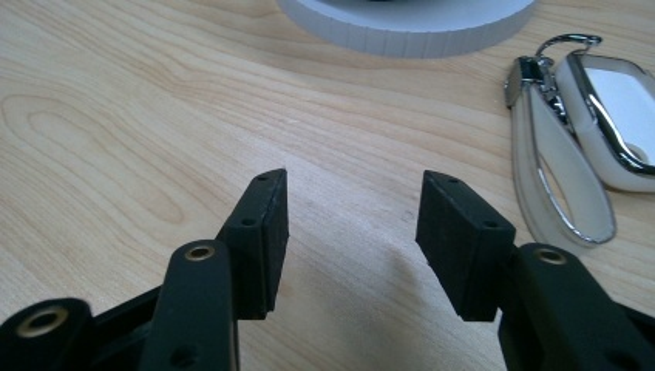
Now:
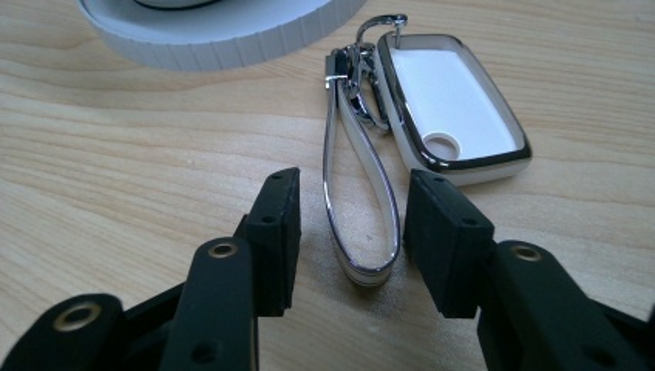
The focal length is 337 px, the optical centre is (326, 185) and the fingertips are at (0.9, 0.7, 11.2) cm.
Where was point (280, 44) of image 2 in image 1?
[460, 44]
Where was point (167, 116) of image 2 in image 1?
[357, 89]
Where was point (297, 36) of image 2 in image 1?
[476, 40]
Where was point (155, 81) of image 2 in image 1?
[340, 57]
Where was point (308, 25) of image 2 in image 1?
[488, 32]
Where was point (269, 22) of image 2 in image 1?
[458, 24]
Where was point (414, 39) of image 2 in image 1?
[596, 60]
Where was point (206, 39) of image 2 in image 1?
[403, 29]
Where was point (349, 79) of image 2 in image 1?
[543, 84]
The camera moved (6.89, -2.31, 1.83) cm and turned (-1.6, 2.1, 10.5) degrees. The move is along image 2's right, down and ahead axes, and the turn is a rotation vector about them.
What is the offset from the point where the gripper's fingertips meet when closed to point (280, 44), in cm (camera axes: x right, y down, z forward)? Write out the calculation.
Match in image 1: (460, 44)
Lens distortion: small
Without the rotation = (460, 44) rotated by (1.6, -2.1, -10.5) degrees = (419, 14)
Disparity in x = 419 - 280 = 139 px
Pixels from centre = 419 - 326 = 93 px
Depth = (focal length * move right - pixels from centre * move ahead) / disparity = (337 * 6.89 - 93 * 1.83) / 139 = (2321.93 - 170.19) / 139 = 2151.74 / 139 = 15.5 cm
Right of the camera = (x - centre x) * depth / focal length = (280 - 326) * 15.5 / 337 = -2.1 cm
Down from the camera = (y - centre y) * depth / focal length = (44 - 185) * 15.5 / 337 = -6.5 cm
From the fingertips = (right, down, depth) - fingertips = (-2.1, -6.5, 15.5) - (0.9, 0.7, 11.2) = (-3.0, -7.2, 4.3) cm
Would the fingertips close on that exact spot? no
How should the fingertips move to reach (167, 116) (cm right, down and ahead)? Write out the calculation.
Match in image 1: (357, 89)
Lens distortion: small
Without the rotation = (357, 89) rotated by (1.6, -2.1, -10.5) degrees = (326, 76)
Disparity in x = 326 - 167 = 159 px
Pixels from centre = 326 - 326 = 0 px
Depth = (focal length * move right - pixels from centre * move ahead) / disparity = (337 * 6.89 - 0 * 1.83) / 159 = (2321.93 - 0) / 159 = 2321.93 / 159 = 14.6 cm
Right of the camera = (x - centre x) * depth / focal length = (167 - 326) * 14.6 / 337 = -6.9 cm
Down from the camera = (y - centre y) * depth / focal length = (116 - 185) * 14.6 / 337 = -3.0 cm
From the fingertips = (right, down, depth) - fingertips = (-6.9, -3.0, 14.6) - (0.9, 0.7, 11.2) = (-7.8, -3.7, 3.4) cm
Would the fingertips close on that exact spot? no
